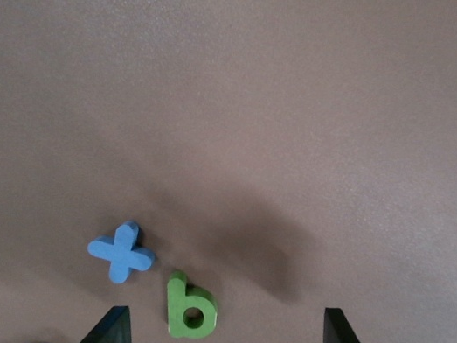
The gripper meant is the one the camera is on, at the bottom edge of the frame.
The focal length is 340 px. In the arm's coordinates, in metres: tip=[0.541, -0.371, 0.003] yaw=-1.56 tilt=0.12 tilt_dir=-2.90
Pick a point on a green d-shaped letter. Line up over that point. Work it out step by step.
Green d-shaped letter: pixel (184, 298)
Going straight down, the gripper lands at: (227, 318)
Error right in the image ≈ -0.020 m
Error up in the image ≈ 0.016 m
Image right, in the arm's axes = (cos(yaw), sin(yaw)) = (cos(-1.56), sin(-1.56)) = (0.011, -1.000)
Image up, in the arm's axes = (-sin(yaw), cos(yaw)) = (1.000, 0.011)
Move = error right * image right + error up * image up = -0.020 * (0.011, -1.000) + 0.016 * (1.000, 0.011) = (0.016, 0.020) m
New position = tip + move = (0.541, -0.371) + (0.016, 0.020) = (0.557, -0.351) m
Length of the move = sqrt(0.016^2 + 0.020^2) = 0.026 m
Lined up before moving (within 0.02 m)? 0.026 >= 0.02, so no
